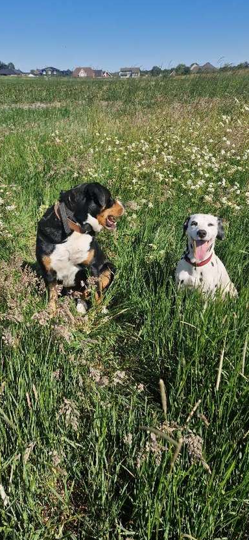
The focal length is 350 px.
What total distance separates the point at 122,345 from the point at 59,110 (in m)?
12.3

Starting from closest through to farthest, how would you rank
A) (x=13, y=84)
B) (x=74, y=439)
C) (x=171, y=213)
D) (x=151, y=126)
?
1. (x=74, y=439)
2. (x=171, y=213)
3. (x=151, y=126)
4. (x=13, y=84)

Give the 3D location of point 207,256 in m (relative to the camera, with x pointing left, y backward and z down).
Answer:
(-0.79, -3.30, -0.13)

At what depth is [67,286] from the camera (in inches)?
158

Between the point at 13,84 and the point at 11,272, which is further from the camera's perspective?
the point at 13,84

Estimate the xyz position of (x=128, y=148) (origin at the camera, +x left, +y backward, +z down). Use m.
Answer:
(-0.08, -6.67, -2.33)

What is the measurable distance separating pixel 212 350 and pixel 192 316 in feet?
1.37

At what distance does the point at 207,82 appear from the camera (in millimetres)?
19248

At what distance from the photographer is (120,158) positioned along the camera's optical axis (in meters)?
6.73

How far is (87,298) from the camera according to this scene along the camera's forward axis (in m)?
3.56

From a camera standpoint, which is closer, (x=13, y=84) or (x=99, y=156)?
(x=99, y=156)

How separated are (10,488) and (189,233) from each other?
2558mm

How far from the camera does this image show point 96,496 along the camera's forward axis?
1.53 meters

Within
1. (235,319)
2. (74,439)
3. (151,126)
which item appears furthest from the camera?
(151,126)

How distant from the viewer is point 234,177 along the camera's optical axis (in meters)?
6.18

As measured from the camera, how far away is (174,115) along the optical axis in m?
9.42

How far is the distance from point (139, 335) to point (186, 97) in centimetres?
1431

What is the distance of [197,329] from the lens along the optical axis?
7.10ft

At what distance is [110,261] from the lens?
415 centimetres

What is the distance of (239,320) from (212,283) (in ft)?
2.97

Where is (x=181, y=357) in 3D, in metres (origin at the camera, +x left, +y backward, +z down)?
(-0.36, -2.20, 0.56)

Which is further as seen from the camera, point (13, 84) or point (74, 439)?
point (13, 84)

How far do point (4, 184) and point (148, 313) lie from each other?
370 centimetres
